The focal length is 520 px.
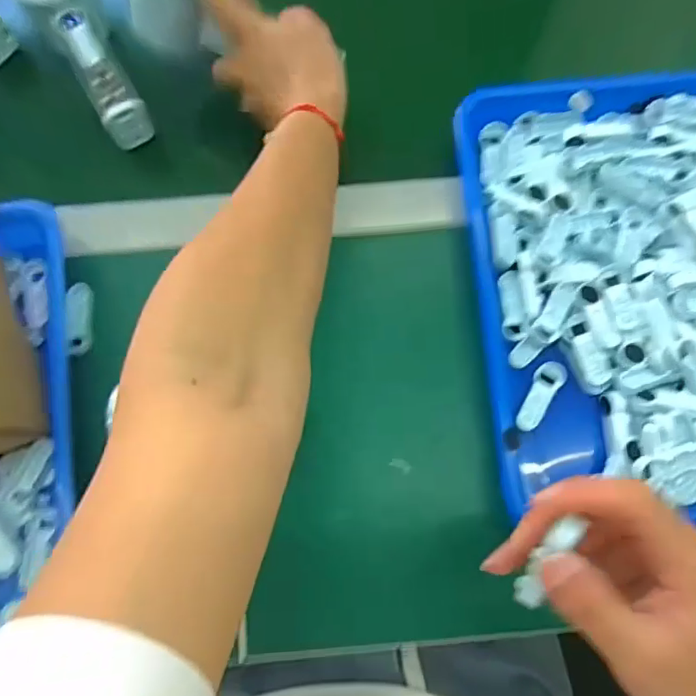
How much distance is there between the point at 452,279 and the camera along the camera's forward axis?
416 mm

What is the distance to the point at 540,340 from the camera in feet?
1.201

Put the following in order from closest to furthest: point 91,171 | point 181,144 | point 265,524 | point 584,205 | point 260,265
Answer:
point 265,524, point 260,265, point 584,205, point 181,144, point 91,171

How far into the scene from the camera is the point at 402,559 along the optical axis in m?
0.375

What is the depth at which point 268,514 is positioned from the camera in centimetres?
19.3

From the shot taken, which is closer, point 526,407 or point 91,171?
point 526,407

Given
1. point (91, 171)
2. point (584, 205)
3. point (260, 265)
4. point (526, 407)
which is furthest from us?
point (91, 171)

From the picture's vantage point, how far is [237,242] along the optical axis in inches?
9.16

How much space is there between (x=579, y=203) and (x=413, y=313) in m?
0.149

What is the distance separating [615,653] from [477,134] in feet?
1.178

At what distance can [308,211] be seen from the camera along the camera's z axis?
281 mm

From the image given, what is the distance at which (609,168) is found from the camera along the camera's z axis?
1.292ft

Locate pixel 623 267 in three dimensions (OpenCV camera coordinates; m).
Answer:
(0.193, -0.055, 0.363)

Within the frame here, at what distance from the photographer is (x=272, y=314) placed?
232 mm

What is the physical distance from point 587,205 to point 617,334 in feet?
0.353

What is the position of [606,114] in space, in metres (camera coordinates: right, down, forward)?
(0.199, -0.176, 0.409)

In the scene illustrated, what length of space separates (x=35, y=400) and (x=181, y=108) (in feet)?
1.050

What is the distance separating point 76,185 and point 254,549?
0.592 m

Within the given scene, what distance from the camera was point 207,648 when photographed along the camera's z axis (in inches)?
6.09

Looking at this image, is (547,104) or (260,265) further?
(547,104)

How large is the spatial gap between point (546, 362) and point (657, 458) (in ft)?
0.314

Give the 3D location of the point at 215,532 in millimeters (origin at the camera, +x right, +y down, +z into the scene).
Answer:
(-44, 62, 170)

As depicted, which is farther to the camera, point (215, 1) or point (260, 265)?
point (215, 1)
